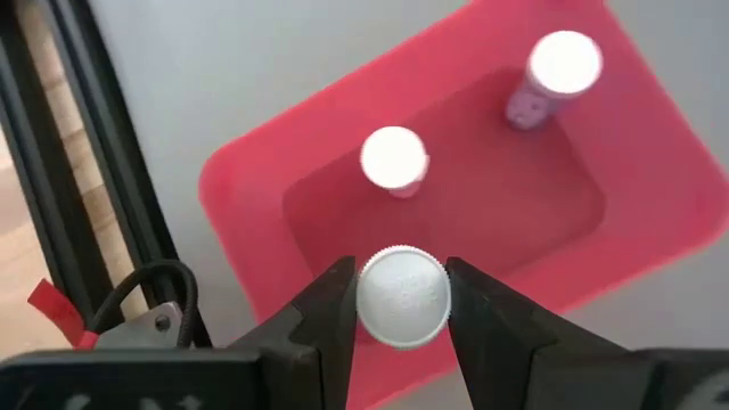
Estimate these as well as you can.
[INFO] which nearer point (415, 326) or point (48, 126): point (415, 326)
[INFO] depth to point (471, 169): 20.3 centimeters
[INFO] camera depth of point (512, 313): 7.0 centimeters
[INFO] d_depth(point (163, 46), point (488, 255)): 4.6 centimeters
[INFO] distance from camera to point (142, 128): 23.9 centimeters
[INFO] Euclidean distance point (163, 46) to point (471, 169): 21.5 centimeters
